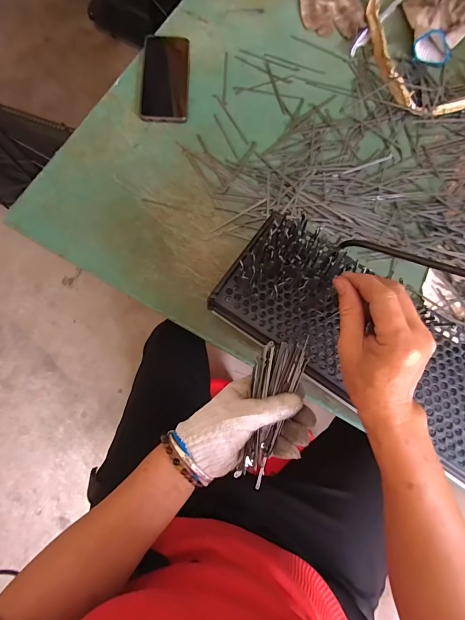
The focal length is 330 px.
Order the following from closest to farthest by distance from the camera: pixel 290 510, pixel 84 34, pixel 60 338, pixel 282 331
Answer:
pixel 282 331 → pixel 290 510 → pixel 60 338 → pixel 84 34

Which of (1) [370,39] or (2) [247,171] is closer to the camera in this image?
(2) [247,171]

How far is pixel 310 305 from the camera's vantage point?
1.251 ft

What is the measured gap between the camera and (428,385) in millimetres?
372

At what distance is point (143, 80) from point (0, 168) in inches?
28.27

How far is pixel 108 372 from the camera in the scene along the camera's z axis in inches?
41.08

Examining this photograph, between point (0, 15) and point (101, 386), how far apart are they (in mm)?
1622

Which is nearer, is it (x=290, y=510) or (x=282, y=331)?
(x=282, y=331)

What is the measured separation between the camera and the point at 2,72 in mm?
1254

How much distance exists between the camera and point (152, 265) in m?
0.48

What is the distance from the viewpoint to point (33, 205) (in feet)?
1.60

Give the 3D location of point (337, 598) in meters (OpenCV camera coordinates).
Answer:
(0.127, 0.349, 0.398)

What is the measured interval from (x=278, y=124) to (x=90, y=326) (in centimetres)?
84.4

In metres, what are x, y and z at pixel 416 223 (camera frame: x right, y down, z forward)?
(0.285, -0.134, 0.513)

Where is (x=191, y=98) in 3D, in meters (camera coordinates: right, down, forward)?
(-0.069, -0.351, 0.548)

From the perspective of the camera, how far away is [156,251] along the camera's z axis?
48.3 cm

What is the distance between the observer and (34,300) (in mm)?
1077

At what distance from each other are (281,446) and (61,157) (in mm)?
518

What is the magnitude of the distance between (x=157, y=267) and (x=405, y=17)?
0.64 m

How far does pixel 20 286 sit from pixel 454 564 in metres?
1.23

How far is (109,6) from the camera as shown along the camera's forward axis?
1192mm

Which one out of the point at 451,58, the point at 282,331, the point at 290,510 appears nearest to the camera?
the point at 282,331

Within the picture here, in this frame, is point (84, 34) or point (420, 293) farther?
point (84, 34)
